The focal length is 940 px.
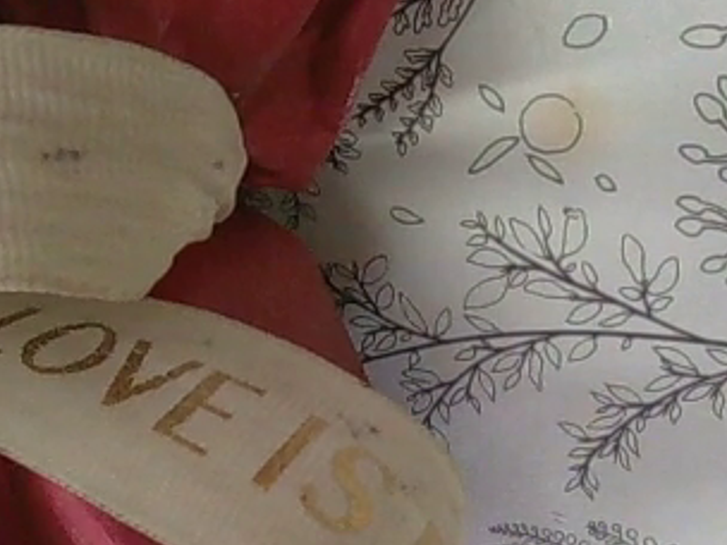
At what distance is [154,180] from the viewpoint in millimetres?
94

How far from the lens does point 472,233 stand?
14.9cm

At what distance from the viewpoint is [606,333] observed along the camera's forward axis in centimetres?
14.6

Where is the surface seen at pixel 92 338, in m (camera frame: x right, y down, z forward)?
(-0.027, 0.007, 0.095)

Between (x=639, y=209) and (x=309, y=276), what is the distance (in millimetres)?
50

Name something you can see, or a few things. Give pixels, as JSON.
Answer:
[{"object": "ribbon", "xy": [161, 419]}]

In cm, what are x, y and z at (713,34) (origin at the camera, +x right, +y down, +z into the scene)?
(4.7, -3.2, 12.5)

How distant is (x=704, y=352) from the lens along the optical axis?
0.14 m

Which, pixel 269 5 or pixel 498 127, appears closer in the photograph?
pixel 269 5

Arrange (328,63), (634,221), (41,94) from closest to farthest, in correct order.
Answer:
(41,94), (328,63), (634,221)

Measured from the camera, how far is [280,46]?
0.10 metres

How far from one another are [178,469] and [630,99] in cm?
8.4

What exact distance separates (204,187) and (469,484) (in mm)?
90

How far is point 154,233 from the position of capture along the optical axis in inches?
3.75

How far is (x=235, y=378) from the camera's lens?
0.305ft

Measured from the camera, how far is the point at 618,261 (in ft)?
0.46

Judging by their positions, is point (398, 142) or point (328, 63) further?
point (398, 142)
